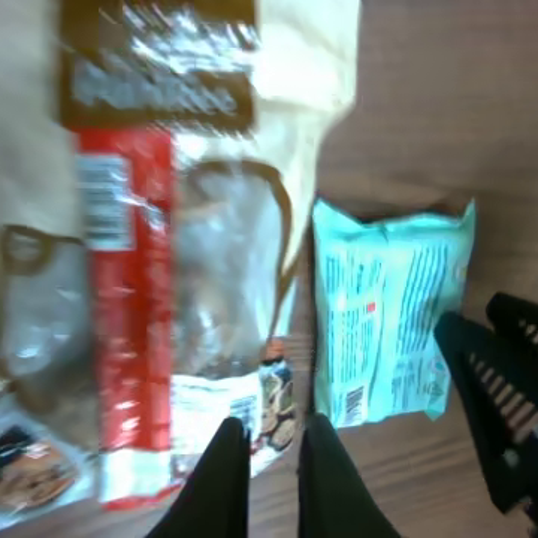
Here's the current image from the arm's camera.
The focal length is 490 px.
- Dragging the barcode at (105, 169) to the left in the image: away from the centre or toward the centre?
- away from the centre
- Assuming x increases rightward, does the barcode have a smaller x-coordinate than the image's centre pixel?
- yes
